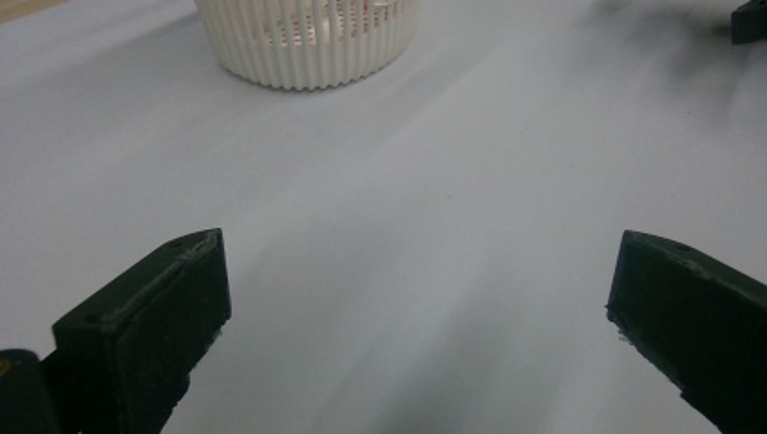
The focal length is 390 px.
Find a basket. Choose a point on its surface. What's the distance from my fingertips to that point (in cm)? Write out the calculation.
Where the fingertips would meet: pixel (417, 243), depth ≈ 11.4 cm
Basket: pixel (293, 44), depth ≈ 21.0 cm
Ahead = object depth - fingertip depth = 21.0 - 11.4 = 9.6 cm
Right of the fingertips ≈ -5.8 cm
Down from the fingertips ≈ -10.0 cm
Straight-line distance = sqrt(ahead^2 + right^2 + down^2) = sqrt(9.6^2 + (-5.8)^2 + (-10.0)^2) = 15.0 cm
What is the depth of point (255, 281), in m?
0.165
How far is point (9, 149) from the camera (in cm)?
20.3
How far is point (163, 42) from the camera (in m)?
0.270
